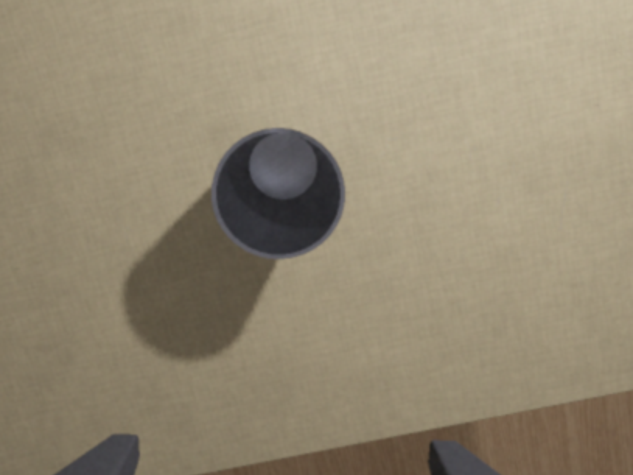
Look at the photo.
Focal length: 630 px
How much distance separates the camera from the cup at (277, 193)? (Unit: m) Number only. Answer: 0.493
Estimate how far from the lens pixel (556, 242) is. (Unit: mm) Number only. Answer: 513
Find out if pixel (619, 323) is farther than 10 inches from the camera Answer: Yes
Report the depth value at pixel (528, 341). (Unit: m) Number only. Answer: 0.538
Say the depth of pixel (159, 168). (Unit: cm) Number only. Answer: 48.9
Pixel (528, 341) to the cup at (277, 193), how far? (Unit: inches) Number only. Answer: 9.6
